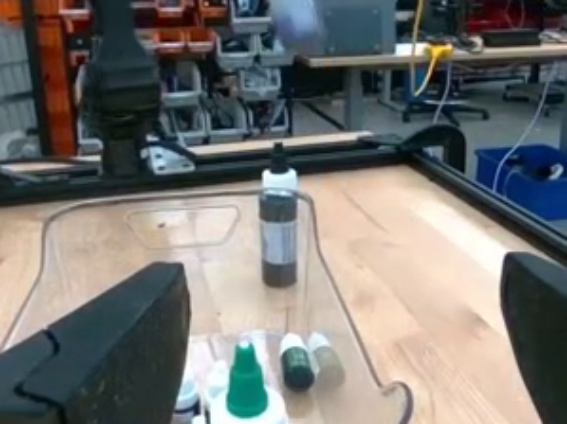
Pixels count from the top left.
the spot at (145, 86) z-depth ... 0.708 m
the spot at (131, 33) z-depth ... 0.684 m
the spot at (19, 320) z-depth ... 0.481 m
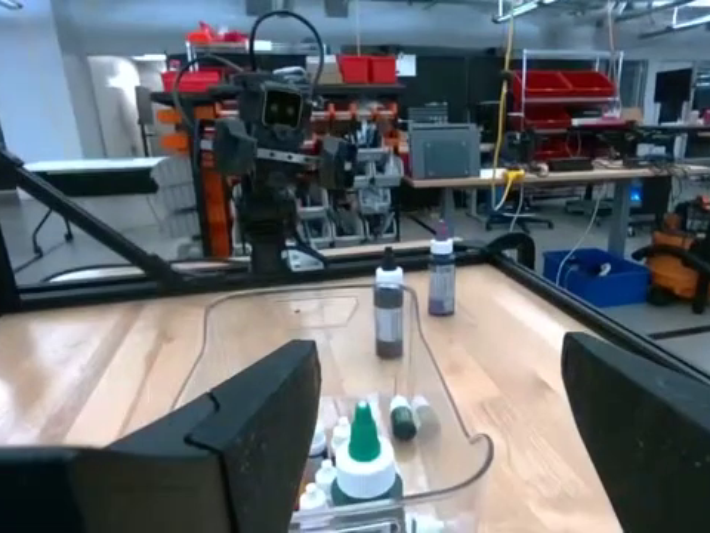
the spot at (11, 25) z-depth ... 4.346 m
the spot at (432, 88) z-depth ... 3.653 m
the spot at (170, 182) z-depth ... 2.717 m
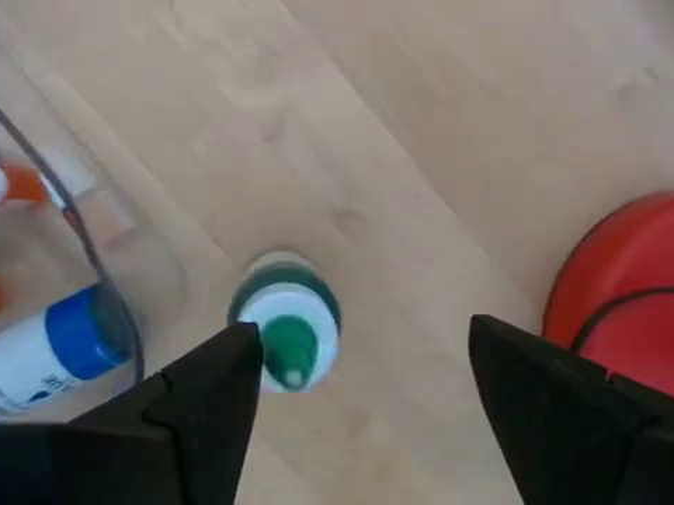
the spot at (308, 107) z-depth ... 0.223 m
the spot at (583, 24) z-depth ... 0.235 m
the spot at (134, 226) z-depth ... 0.216 m
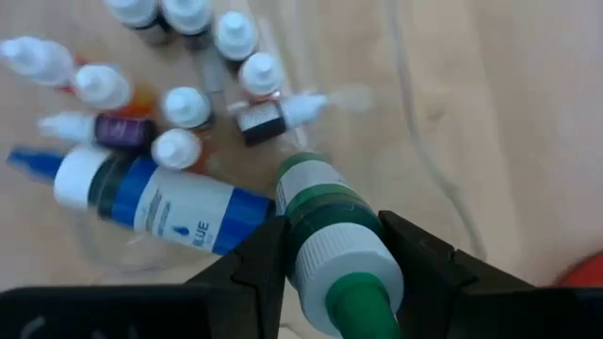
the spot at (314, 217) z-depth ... 0.089 m
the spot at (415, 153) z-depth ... 0.202 m
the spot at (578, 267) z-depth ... 0.226 m
